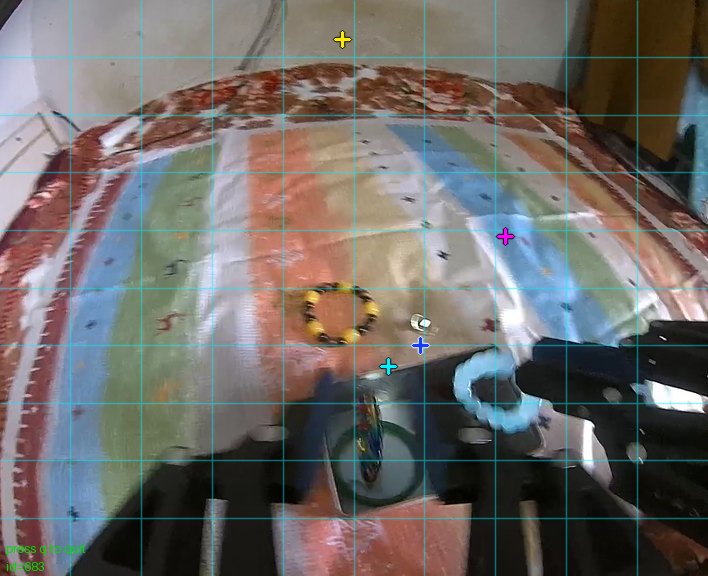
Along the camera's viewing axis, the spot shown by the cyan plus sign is 28 cm out.
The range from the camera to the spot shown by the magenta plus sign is 40 cm.
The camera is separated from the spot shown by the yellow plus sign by 76 cm.
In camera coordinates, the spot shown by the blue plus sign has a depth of 29 cm.
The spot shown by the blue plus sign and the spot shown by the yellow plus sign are 98 cm apart.
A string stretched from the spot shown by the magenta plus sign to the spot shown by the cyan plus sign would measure 26 cm.
